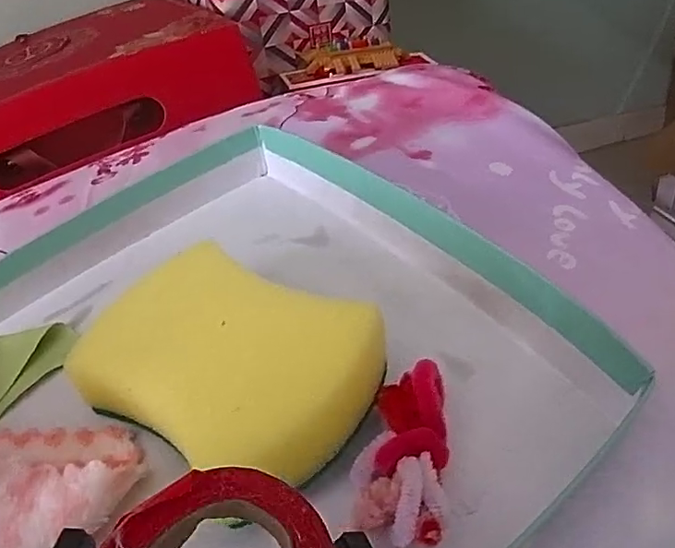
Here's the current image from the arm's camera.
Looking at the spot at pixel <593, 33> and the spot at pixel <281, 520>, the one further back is the spot at pixel <593, 33>.
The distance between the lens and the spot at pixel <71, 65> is 17in.
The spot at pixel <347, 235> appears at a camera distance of 11in.
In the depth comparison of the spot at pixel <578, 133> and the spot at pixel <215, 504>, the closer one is the spot at pixel <215, 504>.
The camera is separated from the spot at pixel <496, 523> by 6in.
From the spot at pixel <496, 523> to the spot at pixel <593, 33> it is 48in.
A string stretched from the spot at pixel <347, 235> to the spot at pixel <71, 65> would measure 12in.
